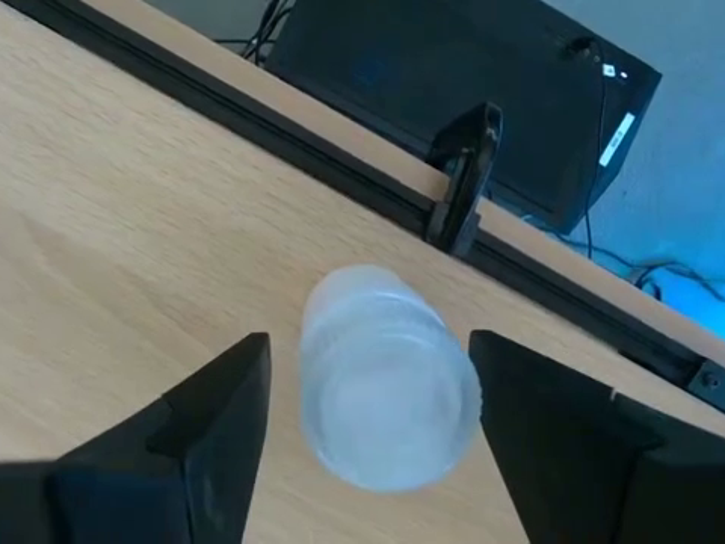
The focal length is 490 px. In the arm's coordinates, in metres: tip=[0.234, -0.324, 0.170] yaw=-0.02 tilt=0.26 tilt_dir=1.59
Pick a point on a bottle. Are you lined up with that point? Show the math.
Bottle: pixel (390, 380)
Where the gripper would land: (373, 351)
Offset right in the image: about 0.001 m
Offset up in the image: about 0.001 m
Image right, in the arm's axes = (cos(yaw), sin(yaw)) = (cos(-0.02), sin(-0.02)) = (1.000, -0.020)
Image up, in the arm's axes = (-sin(yaw), cos(yaw)) = (0.020, 1.000)
Move = offset right * image right + offset up * image up = 0.001 * (1.000, -0.020) + 0.001 * (0.020, 1.000) = (0.001, 0.001) m
Goal = tip + move = (0.234, -0.324) + (0.001, 0.001) = (0.235, -0.323) m
Length of the move = sqrt(0.001^2 + 0.001^2) = 0.001 m
Lined up (within 0.02 m)? 0.001 < 0.02, so yes
